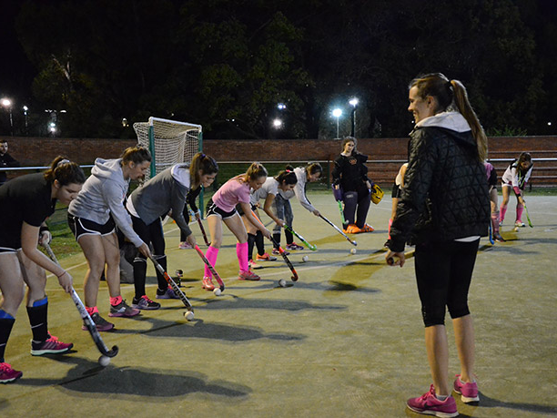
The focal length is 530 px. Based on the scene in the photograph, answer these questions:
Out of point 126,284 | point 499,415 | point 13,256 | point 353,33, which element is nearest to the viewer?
point 499,415

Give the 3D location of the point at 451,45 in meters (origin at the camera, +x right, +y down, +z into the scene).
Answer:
(10.20, -9.64, 31.24)

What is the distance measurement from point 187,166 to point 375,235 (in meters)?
6.04

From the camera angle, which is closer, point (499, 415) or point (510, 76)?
point (499, 415)

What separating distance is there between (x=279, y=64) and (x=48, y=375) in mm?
26264

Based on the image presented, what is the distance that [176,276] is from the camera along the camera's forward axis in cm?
764

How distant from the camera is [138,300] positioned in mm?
6028

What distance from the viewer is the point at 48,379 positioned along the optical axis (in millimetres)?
4105

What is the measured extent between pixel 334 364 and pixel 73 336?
101 inches

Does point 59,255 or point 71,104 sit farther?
point 71,104

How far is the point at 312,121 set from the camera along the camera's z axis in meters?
34.8

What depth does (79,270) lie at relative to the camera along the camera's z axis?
26.6 ft

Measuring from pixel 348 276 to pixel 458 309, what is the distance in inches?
162

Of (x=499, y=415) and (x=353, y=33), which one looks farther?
(x=353, y=33)

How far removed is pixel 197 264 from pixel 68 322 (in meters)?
3.12

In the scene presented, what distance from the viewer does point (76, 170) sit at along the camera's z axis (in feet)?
13.3

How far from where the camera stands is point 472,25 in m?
30.7

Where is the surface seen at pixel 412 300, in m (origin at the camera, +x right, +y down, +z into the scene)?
(1.55, 1.06, 6.13)

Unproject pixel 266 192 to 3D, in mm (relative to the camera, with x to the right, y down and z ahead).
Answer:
(-206, -275, 8882)

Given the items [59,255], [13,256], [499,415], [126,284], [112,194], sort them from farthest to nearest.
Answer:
[59,255] > [126,284] > [112,194] > [13,256] > [499,415]

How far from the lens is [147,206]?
6.06 metres

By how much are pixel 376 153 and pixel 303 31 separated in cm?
844

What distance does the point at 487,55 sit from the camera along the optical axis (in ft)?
105
